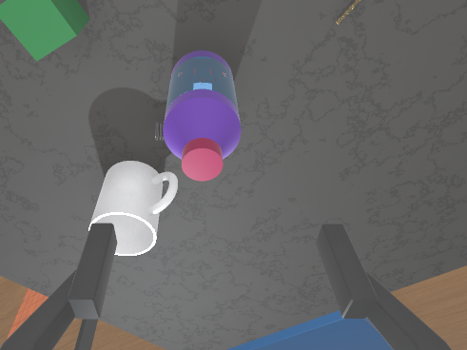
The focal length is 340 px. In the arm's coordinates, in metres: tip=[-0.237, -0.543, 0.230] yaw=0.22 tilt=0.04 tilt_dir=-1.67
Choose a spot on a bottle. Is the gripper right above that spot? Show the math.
Bottle: at (202, 114)
Where the gripper would land: (207, 31)
Error right in the picture: about -0.006 m
Error up in the picture: about -0.025 m
Picture right, in the arm's axes = (cos(yaw), sin(yaw)) = (cos(0.22), sin(0.22)) = (0.976, 0.218)
Picture up, in the arm's axes = (-sin(yaw), cos(yaw)) = (-0.218, 0.976)
Move = error right * picture right + error up * picture up = -0.006 * (0.976, 0.218) + (-0.025) * (-0.218, 0.976) = (0.000, -0.026) m
New position = tip + move = (-0.237, -0.543) + (0.000, -0.026) = (-0.237, -0.569) m
Distance to move = sqrt(0.000^2 + (-0.026)^2) = 0.026 m
Lined up (within 0.02 m)? 0.026 >= 0.02, so no
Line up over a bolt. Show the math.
Bolt: at (352, 7)
Where the gripper would land: (207, 31)
Error right in the picture: about 0.124 m
Error up in the picture: about 0.024 m
Picture right, in the arm's axes = (cos(yaw), sin(yaw)) = (cos(0.22), sin(0.22)) = (0.976, 0.218)
Picture up, in the arm's axes = (-sin(yaw), cos(yaw)) = (-0.218, 0.976)
Move = error right * picture right + error up * picture up = 0.124 * (0.976, 0.218) + 0.024 * (-0.218, 0.976) = (0.116, 0.050) m
New position = tip + move = (-0.237, -0.543) + (0.116, 0.050) = (-0.121, -0.493) m
Distance to move = sqrt(0.116^2 + 0.050^2) = 0.126 m
Already lined up (within 0.02 m)? 0.126 >= 0.02, so no
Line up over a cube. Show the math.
Cube: at (43, 14)
Where the gripper would land: (207, 31)
Error right in the picture: about -0.130 m
Error up in the picture: about 0.023 m
Picture right, in the arm's axes = (cos(yaw), sin(yaw)) = (cos(0.22), sin(0.22)) = (0.976, 0.218)
Picture up, in the arm's axes = (-sin(yaw), cos(yaw)) = (-0.218, 0.976)
Move = error right * picture right + error up * picture up = -0.130 * (0.976, 0.218) + 0.023 * (-0.218, 0.976) = (-0.132, -0.006) m
New position = tip + move = (-0.237, -0.543) + (-0.132, -0.006) = (-0.369, -0.549) m
Distance to move = sqrt((-0.132)^2 + (-0.006)^2) = 0.132 m
Already lined up (within 0.02 m)? 0.132 >= 0.02, so no
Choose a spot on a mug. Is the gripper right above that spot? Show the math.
Mug: at (136, 200)
Where the gripper would land: (207, 31)
Error right in the picture: about -0.073 m
Error up in the picture: about -0.155 m
Picture right, in the arm's axes = (cos(yaw), sin(yaw)) = (cos(0.22), sin(0.22)) = (0.976, 0.218)
Picture up, in the arm's axes = (-sin(yaw), cos(yaw)) = (-0.218, 0.976)
Move = error right * picture right + error up * picture up = -0.073 * (0.976, 0.218) + (-0.155) * (-0.218, 0.976) = (-0.037, -0.167) m
New position = tip + move = (-0.237, -0.543) + (-0.037, -0.167) = (-0.274, -0.710) m
Distance to move = sqrt((-0.037)^2 + (-0.167)^2) = 0.171 m
Lined up (within 0.02 m)? 0.171 >= 0.02, so no
